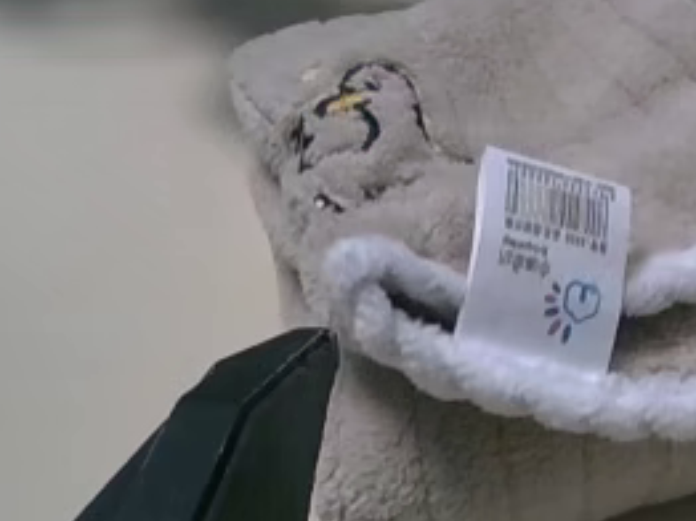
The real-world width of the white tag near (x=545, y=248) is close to 2.4 cm.
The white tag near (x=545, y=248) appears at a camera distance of 15.9 cm.
